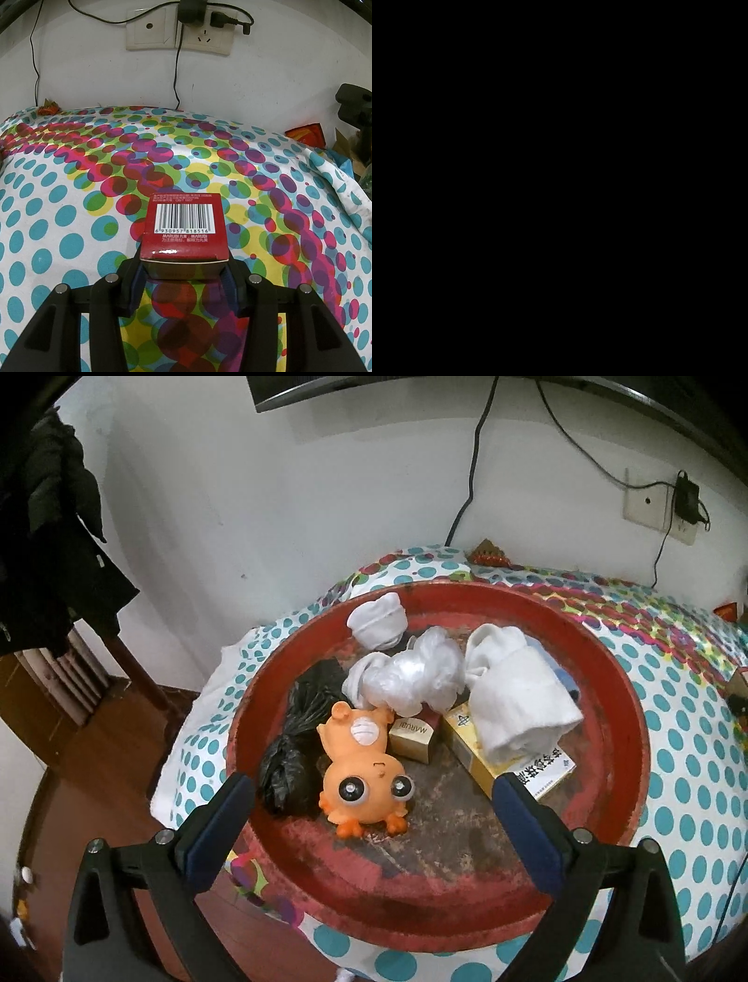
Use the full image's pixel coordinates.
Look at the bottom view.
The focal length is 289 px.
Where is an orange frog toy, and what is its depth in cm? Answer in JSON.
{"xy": [368, 773], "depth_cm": 15.7}
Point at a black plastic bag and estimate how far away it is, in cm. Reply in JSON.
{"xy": [293, 743], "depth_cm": 19.3}
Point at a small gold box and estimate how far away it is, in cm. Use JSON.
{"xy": [411, 743], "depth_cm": 18.7}
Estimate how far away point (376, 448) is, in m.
0.314
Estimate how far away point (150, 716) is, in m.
1.277
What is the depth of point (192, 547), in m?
0.535
